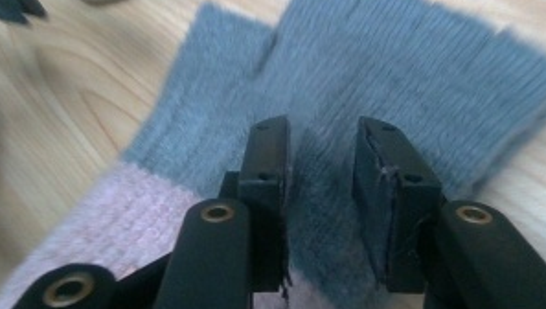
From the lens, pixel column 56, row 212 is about 15.6 cm away.
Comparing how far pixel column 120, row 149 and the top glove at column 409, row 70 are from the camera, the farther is pixel column 120, row 149.
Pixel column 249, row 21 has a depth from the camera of 14.9 cm.
